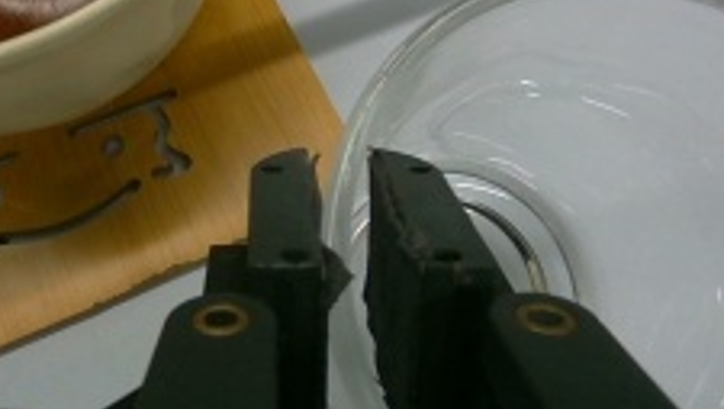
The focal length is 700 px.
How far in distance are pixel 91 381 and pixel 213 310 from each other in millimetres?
95

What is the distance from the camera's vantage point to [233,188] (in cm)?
16.7

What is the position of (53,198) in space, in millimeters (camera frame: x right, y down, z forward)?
(-74, -1, 161)

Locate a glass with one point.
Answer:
[648, 256]

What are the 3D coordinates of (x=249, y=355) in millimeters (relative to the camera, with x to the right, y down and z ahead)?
(-11, 14, 67)

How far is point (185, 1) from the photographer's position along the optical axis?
129mm

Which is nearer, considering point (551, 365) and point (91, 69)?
point (551, 365)

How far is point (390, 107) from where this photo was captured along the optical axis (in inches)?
6.68

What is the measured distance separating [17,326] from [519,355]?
0.12 meters

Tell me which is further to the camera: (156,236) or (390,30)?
(390,30)

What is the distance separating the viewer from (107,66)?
0.403 ft

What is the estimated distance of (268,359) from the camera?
67 mm

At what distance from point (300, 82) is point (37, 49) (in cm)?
8.4

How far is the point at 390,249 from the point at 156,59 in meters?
0.08

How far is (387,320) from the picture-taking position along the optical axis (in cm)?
9.1

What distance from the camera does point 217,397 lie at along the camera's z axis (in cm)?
6.1

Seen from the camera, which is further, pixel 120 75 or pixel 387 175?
pixel 120 75

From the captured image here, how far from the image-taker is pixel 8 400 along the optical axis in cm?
14.9
